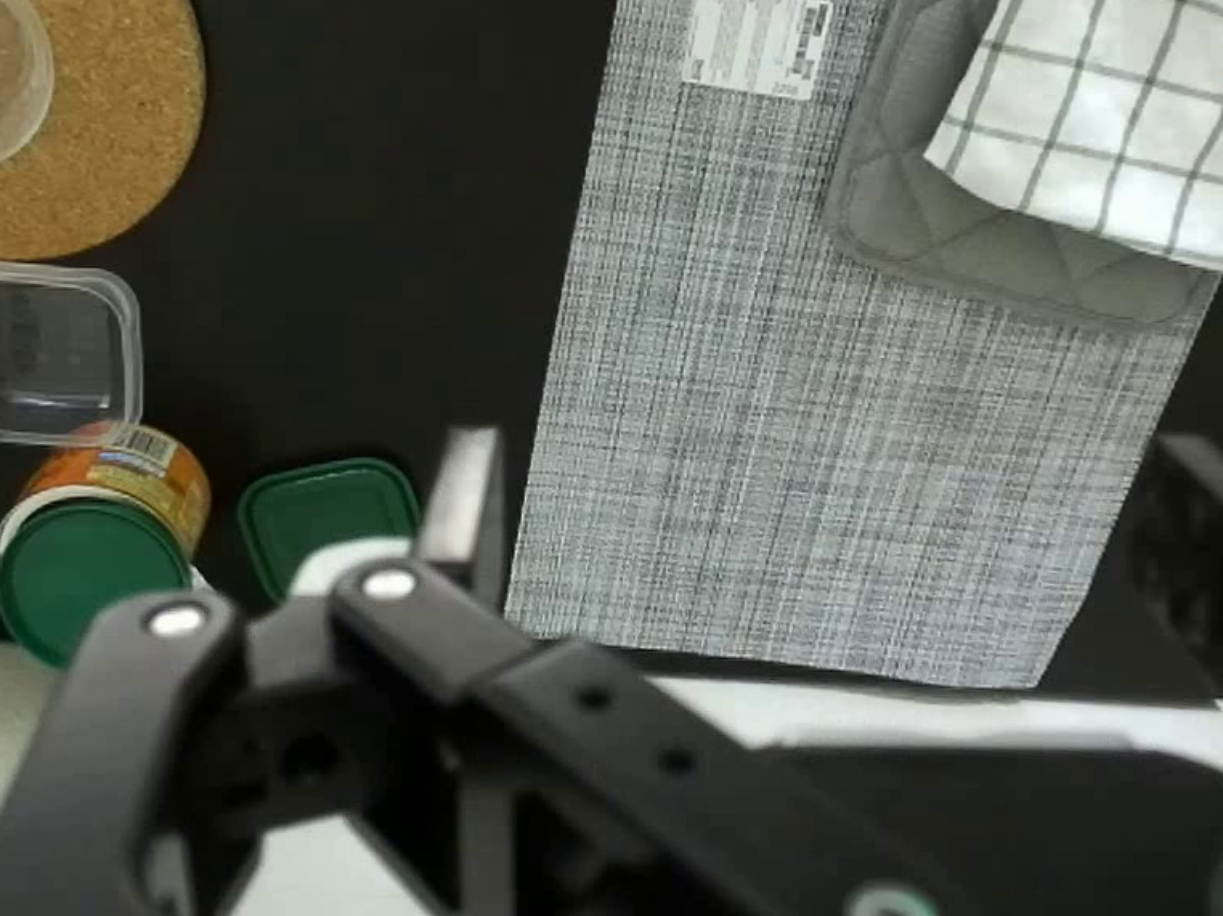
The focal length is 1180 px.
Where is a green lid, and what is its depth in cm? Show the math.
Location: (92, 552)
Opposite edges: (3, 619), (156, 521)
Size in pixels = sqrt((156 - 3)**2 + (619 - 521)**2) = 182 px
Physical size ~ 8.8 cm
Depth = focal length * physical size / size in pixels = 1180 * 8.8 / 182 = 57.1 cm
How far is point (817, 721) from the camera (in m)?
0.69
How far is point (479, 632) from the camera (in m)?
0.11
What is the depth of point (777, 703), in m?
0.69
